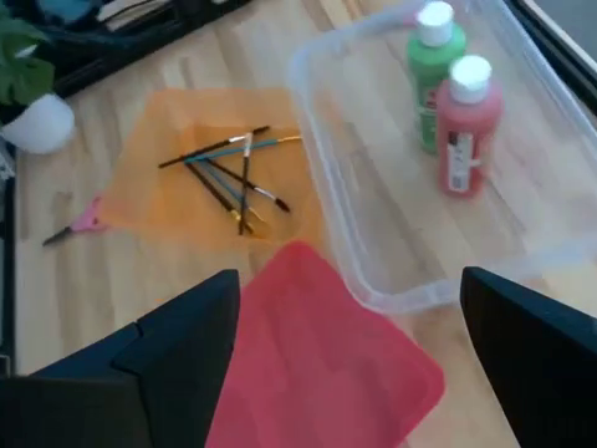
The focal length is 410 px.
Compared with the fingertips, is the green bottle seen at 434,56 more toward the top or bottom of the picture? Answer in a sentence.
The green bottle seen at 434,56 is nearer the top of the picture than the fingertips.
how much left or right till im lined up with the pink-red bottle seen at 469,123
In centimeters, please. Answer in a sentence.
Lining my fingers up with the pink-red bottle seen at 469,123 takes a sideways move of 10.3 centimeters right.
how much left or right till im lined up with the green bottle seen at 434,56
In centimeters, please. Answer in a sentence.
Lining my fingers up with the green bottle seen at 434,56 takes a sideways move of 8.3 centimeters right.
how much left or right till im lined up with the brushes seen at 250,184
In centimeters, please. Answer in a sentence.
Lining my fingers up with the brushes seen at 250,184 takes a sideways move of 9.8 centimeters left.
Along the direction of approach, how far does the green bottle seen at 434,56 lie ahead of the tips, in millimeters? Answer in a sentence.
Along the gripper's pointing direction, the green bottle seen at 434,56 lies ahead of the fingertips by 267 millimeters.
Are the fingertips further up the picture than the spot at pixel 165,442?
Yes.
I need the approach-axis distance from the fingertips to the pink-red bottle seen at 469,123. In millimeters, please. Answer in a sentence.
The approach depth from the fingertips to the pink-red bottle seen at 469,123 is about 222 millimeters.
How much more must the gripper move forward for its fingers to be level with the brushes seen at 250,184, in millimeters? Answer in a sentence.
In the pointing direction, the distance still to close between the jaws and the brushes seen at 250,184 is 386 millimeters.
